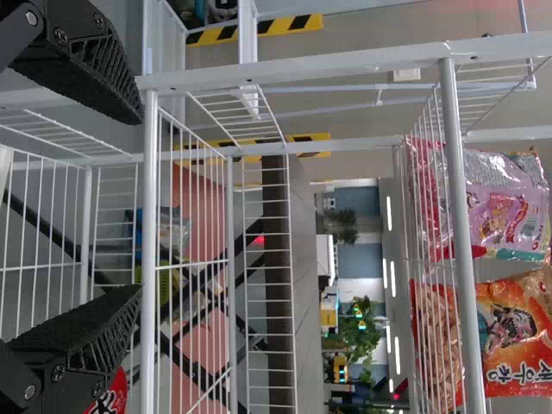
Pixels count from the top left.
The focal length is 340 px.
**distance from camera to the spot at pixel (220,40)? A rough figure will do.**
It's about 67in away.

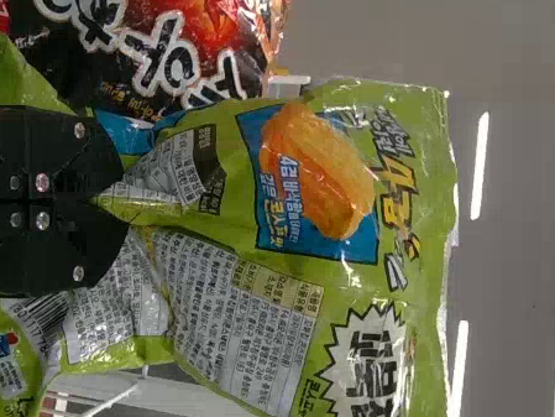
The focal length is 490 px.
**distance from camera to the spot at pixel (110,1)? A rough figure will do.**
It's about 10in away.

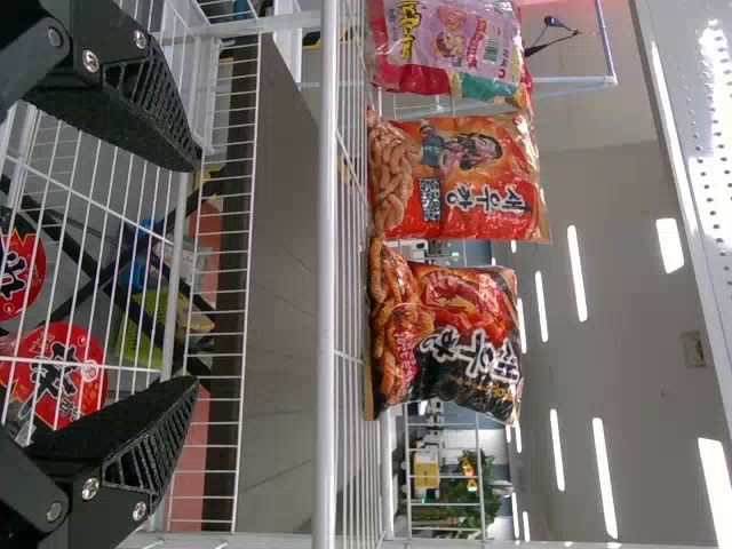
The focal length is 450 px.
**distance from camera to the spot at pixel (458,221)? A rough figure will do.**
It's about 21in away.

